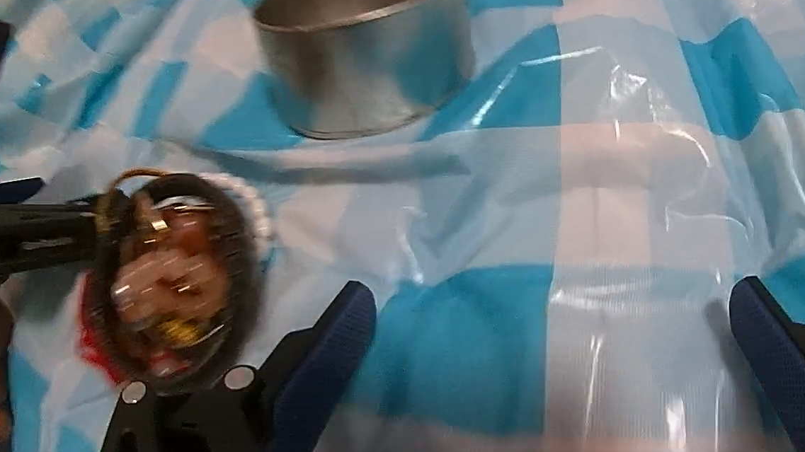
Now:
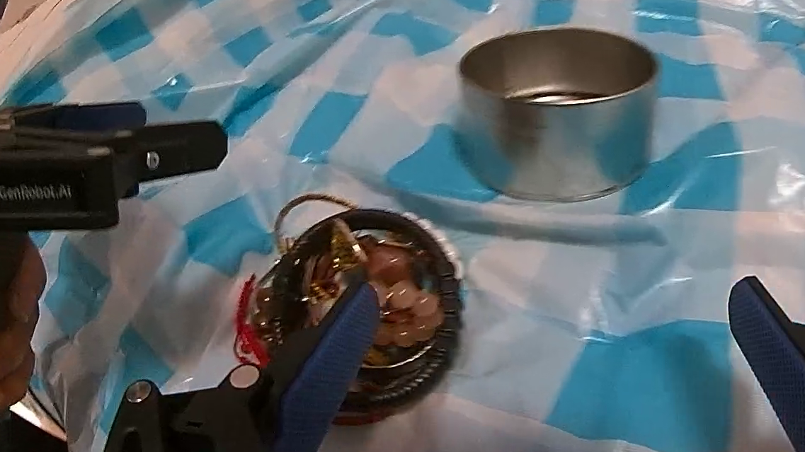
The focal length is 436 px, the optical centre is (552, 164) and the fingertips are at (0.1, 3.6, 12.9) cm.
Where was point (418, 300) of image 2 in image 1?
[214, 266]
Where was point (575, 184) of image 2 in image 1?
[375, 113]
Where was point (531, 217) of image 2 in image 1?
[324, 157]
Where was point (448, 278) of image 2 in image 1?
[232, 237]
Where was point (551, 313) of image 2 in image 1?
[358, 265]
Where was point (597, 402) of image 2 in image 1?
[400, 369]
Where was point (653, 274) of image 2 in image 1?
[463, 210]
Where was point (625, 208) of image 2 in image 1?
[426, 134]
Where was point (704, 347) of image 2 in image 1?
[517, 293]
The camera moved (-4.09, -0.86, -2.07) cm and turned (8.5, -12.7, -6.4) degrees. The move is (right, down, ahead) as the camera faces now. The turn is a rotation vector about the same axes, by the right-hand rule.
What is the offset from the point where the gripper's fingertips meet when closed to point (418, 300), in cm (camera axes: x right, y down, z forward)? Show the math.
Match in image 1: (214, 266)
Lens distortion: too large to triangulate
Depth by eye ≈ 14.4 cm
Right of the camera ≈ -4.7 cm
Down from the camera ≈ 4.8 cm
From the fingertips = (right, down, depth) - fingertips = (-4.7, 4.8, 14.4) - (0.1, 3.6, 12.9) = (-4.8, 1.2, 1.5) cm
If I closed now, would that point be between the fingertips? maybe
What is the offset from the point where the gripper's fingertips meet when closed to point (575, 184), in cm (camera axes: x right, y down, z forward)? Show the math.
Match in image 1: (375, 113)
Lens distortion: too large to triangulate
Depth by eye ≈ 19.2 cm
Right of the camera = (x - centre x) * depth / focal length = (575 - 552) * 19.2 / 436 = 1.0 cm
Down from the camera = (y - centre y) * depth / focal length = (184 - 164) * 19.2 / 436 = 0.9 cm
From the fingertips = (right, down, depth) - fingertips = (1.0, 0.9, 19.2) - (0.1, 3.6, 12.9) = (0.9, -2.7, 6.3) cm
If I closed now, would that point be between the fingertips? no
